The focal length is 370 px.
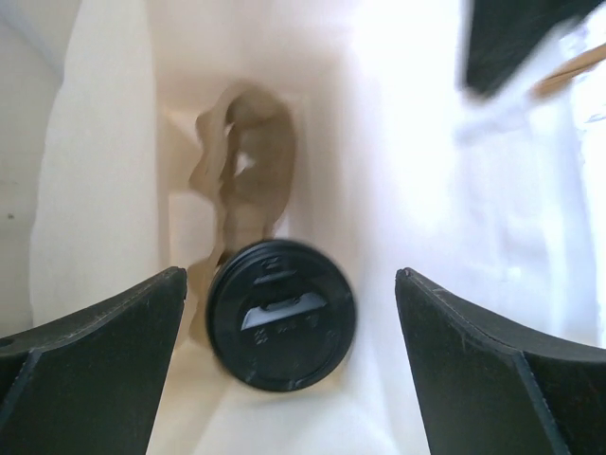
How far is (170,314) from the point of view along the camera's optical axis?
0.134 meters

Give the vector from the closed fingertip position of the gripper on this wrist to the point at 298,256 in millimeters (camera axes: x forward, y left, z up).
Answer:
(54, -3, 5)

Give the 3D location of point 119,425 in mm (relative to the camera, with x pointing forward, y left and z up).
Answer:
(98, 49, -51)

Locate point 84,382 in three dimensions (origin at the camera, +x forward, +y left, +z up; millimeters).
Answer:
(82, 49, -34)

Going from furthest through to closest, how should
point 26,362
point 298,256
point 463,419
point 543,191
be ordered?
point 543,191 > point 298,256 > point 463,419 > point 26,362

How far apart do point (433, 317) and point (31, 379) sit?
96 millimetres

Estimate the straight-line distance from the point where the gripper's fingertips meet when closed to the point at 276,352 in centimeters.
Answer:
7.5

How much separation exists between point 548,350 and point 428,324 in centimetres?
4.4

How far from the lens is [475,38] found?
118mm

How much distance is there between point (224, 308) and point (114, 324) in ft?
0.359

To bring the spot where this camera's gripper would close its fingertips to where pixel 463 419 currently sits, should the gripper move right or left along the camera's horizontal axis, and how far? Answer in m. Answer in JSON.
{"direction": "right", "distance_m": 0.044}

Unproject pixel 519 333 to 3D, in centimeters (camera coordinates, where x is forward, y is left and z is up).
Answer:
(8.4, -4.9, -2.3)

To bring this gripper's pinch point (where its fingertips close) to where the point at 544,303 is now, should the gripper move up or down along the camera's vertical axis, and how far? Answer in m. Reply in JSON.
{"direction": "down", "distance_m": 0.036}

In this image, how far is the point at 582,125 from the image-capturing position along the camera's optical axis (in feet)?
0.921

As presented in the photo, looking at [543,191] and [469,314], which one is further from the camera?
[543,191]

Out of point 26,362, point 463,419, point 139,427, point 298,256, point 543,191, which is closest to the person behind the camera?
point 26,362

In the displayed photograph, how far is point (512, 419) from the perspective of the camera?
0.067m

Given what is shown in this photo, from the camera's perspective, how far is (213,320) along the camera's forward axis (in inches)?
7.92

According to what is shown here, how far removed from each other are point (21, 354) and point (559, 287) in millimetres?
325

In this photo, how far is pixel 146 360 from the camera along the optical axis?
0.372 feet

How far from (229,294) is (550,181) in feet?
0.844

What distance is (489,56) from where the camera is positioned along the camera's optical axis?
115 mm

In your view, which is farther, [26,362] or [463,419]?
[463,419]

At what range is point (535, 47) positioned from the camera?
10.8 centimetres

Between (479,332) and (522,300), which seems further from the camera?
(522,300)

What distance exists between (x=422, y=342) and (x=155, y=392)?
88mm

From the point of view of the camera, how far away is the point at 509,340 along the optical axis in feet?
0.255
